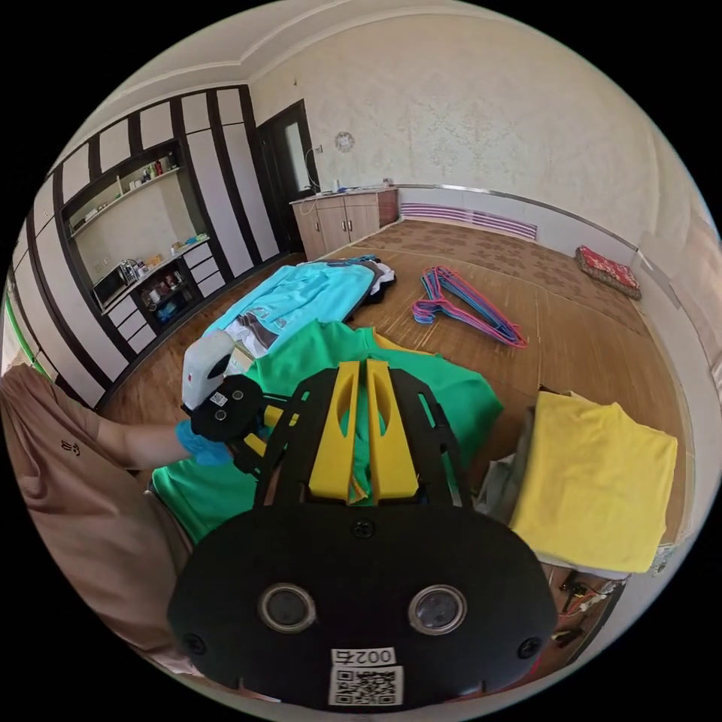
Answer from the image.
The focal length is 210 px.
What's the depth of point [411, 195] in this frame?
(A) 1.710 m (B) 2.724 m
(A) 1.710 m
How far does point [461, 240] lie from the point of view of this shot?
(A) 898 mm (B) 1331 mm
(B) 1331 mm
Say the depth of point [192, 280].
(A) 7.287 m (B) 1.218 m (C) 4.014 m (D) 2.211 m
(D) 2.211 m
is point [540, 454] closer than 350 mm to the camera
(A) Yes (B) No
(A) Yes
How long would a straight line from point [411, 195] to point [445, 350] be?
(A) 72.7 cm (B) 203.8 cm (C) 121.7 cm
(B) 203.8 cm
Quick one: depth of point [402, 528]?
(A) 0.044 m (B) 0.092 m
(A) 0.044 m
